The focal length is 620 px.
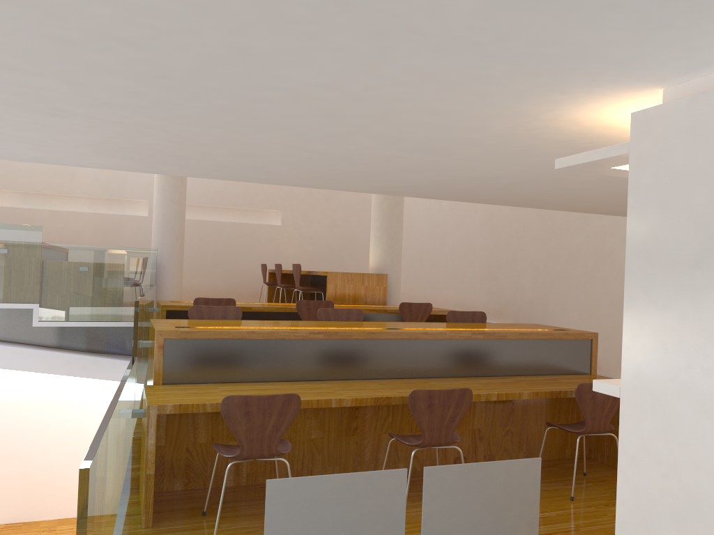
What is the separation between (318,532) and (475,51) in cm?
160

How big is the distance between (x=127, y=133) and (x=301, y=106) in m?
0.45

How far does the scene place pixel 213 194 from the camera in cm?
1034

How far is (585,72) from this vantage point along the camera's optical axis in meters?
0.76

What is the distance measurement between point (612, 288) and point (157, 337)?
189 inches

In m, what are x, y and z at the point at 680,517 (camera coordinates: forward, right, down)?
(0.73, 0.38, 0.30)

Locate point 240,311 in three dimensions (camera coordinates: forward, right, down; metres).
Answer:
(4.59, -0.87, 0.33)

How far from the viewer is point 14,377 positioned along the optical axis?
942cm

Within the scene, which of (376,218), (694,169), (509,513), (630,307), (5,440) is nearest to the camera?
(694,169)

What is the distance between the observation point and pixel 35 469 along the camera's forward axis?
9.42 m

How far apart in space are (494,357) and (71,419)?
7.72m

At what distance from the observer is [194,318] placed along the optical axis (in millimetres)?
4474

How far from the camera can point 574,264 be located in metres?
7.01

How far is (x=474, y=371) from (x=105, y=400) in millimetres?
7405

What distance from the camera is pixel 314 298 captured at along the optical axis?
10197 millimetres

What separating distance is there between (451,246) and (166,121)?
8730mm

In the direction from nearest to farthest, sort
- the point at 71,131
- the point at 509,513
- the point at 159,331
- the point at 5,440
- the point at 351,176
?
the point at 71,131 → the point at 351,176 → the point at 509,513 → the point at 159,331 → the point at 5,440

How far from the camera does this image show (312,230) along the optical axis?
11.0 m

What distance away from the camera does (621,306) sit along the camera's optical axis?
6321 mm

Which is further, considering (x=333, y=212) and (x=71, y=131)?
(x=333, y=212)

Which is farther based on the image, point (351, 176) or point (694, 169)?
point (351, 176)

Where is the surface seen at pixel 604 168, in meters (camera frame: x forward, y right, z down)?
(0.95, 0.38, -0.15)
